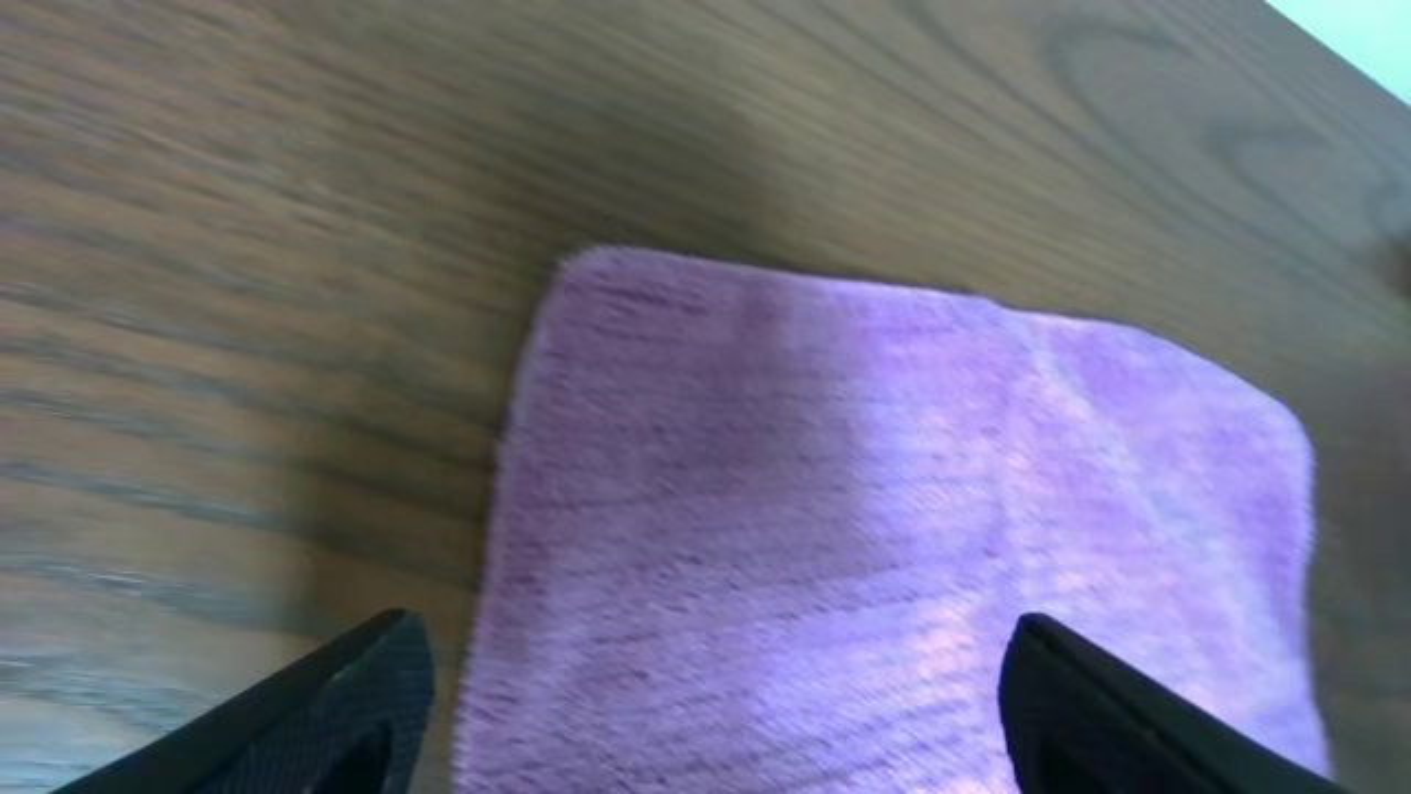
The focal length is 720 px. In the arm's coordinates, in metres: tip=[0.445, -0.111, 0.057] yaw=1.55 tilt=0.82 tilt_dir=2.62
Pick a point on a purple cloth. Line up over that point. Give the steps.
Purple cloth: at (834, 470)
Going straight down, the gripper lands at: (563, 622)
Gap right in the image ≈ 0.070 m
Gap up in the image ≈ 0.037 m
Image right, in the arm's axes = (cos(yaw), sin(yaw)) = (cos(1.55), sin(1.55)) = (0.021, 1.000)
Image up, in the arm's axes = (-sin(yaw), cos(yaw)) = (-1.000, 0.021)
Move = gap right × image right + gap up × image up = 0.070 × (0.021, 1.000) + 0.037 × (-1.000, 0.021) = (-0.036, 0.071) m
Goal = tip + move = (0.445, -0.111) + (-0.036, 0.071) = (0.409, -0.040) m
Length of the move = √((-0.036)² + 0.071²) = 0.080 m
Lined up to begin with (within 0.02 m)? 0.080 ≥ 0.02, so no
